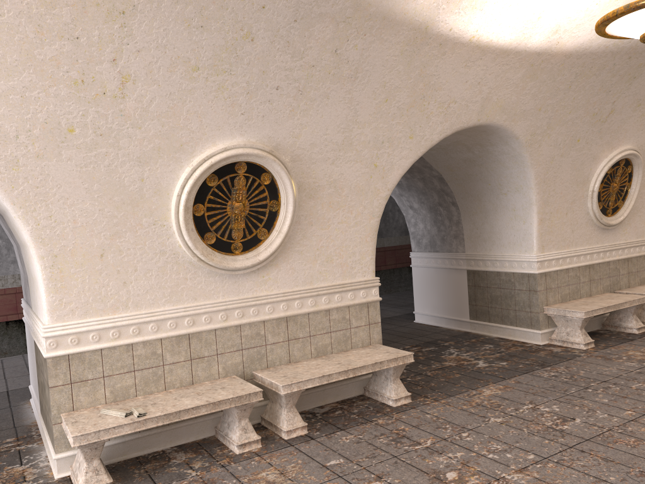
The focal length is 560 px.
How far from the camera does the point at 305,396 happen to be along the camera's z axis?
567 centimetres

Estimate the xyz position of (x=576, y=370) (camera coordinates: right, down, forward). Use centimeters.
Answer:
(287, 146, 631)

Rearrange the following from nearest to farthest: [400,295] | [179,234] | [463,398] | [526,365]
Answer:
[179,234], [463,398], [526,365], [400,295]

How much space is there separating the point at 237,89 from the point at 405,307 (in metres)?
7.61

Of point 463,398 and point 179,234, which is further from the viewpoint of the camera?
point 463,398

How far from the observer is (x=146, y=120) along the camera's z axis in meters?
4.38

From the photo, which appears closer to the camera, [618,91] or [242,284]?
[242,284]

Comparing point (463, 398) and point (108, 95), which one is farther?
point (463, 398)

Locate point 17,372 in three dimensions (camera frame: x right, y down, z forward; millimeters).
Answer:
(-4436, 1904, 8137)

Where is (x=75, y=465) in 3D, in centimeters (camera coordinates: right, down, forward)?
(-194, 176, 439)

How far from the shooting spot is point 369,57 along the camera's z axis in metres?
4.94

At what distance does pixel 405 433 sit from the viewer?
4.86 m

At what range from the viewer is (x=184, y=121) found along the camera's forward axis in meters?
4.54

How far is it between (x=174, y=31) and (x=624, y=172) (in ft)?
23.0

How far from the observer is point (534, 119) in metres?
6.66

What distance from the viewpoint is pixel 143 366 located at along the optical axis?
483cm

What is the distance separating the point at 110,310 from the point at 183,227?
916 millimetres

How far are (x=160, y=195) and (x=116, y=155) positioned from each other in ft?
1.63

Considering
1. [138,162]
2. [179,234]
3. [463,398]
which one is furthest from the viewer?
[463,398]

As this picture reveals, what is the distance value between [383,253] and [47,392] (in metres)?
12.6

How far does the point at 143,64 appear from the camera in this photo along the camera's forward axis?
4096mm

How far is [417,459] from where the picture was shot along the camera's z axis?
171 inches

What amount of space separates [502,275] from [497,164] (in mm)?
1661
